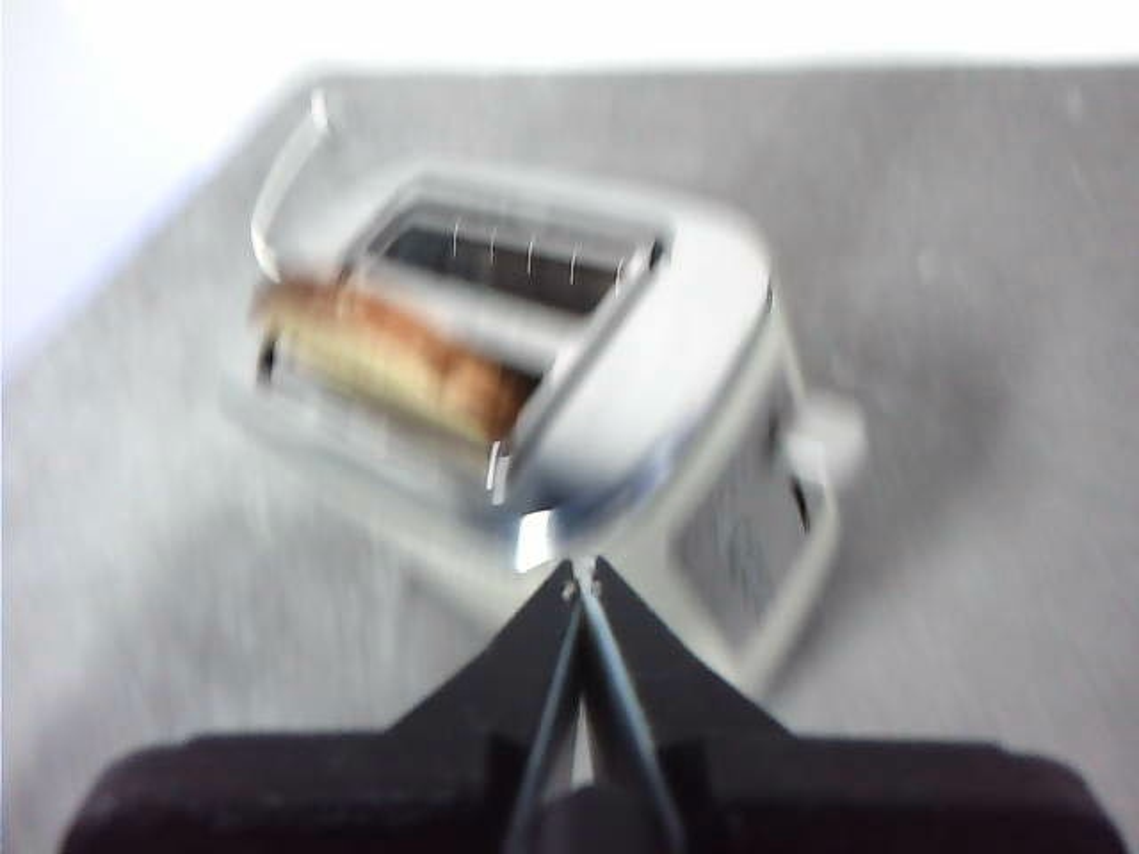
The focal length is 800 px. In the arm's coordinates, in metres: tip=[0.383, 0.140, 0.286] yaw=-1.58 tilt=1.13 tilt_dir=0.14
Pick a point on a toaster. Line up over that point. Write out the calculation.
Toaster: at (677, 410)
Going straight down, the gripper lands: below the picture
Gap right in the picture ≈ 0.005 m
Gap up in the picture ≈ 0.112 m
Picture right, in the arm's axes = (cos(yaw), sin(yaw)) = (cos(-1.58), sin(-1.58)) = (-0.009, -1.000)
Picture up, in the arm's axes = (-sin(yaw), cos(yaw)) = (1.000, -0.009)
Move = gap right × picture right + gap up × picture up = 0.005 × (-0.009, -1.000) + 0.112 × (1.000, -0.009) = (0.112, -0.006) m
New position = tip + move = (0.383, 0.140) + (0.112, -0.006) = (0.495, 0.134) m
Distance to move = √(0.112² + (-0.006)²) = 0.112 m
Lined up before the move (within 0.02 m)? 0.112 ≥ 0.02, so no
